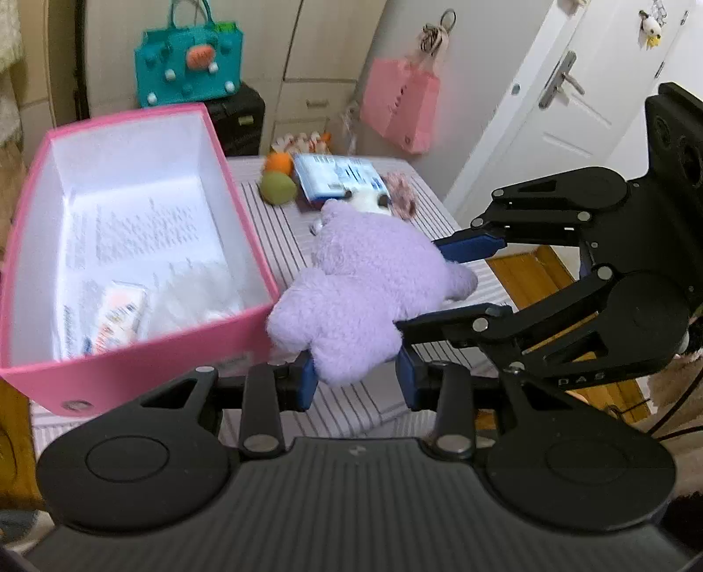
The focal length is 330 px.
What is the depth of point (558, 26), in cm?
54.7
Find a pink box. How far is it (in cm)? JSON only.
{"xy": [159, 149], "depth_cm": 32.7}
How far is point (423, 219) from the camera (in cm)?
48.8
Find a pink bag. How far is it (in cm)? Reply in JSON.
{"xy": [399, 106], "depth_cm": 97.3}
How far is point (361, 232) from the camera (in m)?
0.165
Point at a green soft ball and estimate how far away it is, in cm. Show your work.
Location: (277, 189)
Endpoints: (278, 171), (278, 204)
Size in pixels = 204 − 171 = 33 px
Actual size ≈ 4.2 cm
Depth = focal length × actual size / size in pixels = 330 × 4.2 / 33 = 42.0 cm
